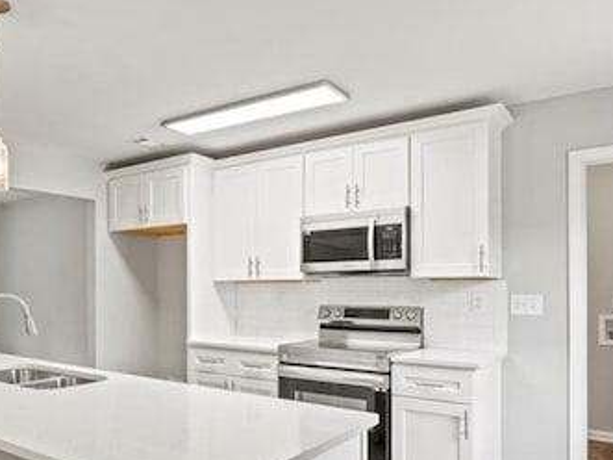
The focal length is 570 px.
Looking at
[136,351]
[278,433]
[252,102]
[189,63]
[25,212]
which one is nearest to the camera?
[278,433]

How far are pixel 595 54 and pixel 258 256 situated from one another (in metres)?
2.31

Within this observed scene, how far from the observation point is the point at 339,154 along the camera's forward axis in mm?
4021

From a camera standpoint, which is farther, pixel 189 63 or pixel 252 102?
pixel 252 102

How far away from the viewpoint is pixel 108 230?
4.83 metres

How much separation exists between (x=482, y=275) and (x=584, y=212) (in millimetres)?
683

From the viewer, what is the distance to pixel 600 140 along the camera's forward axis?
367cm

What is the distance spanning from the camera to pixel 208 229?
458 cm

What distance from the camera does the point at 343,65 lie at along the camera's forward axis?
3.06 metres

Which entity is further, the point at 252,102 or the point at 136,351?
the point at 136,351

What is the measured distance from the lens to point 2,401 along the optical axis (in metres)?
1.97

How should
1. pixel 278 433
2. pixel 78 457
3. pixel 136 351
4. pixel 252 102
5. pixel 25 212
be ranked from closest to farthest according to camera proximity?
pixel 78 457
pixel 278 433
pixel 252 102
pixel 136 351
pixel 25 212

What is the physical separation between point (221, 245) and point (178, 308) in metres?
1.05

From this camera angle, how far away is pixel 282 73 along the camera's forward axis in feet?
10.1

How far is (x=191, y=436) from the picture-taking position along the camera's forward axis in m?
1.62

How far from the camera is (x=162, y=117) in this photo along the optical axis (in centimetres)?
370

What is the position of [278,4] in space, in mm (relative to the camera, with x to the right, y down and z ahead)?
(-131, -888, 2387)

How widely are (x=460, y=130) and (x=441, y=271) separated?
2.73ft

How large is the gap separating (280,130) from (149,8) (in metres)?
1.94

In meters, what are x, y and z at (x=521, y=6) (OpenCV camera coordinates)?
(0.82, -0.88, 2.60)

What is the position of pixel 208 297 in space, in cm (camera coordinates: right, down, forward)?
(-81, 55, 454)

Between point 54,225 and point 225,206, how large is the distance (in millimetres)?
2593

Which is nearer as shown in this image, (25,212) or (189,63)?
(189,63)
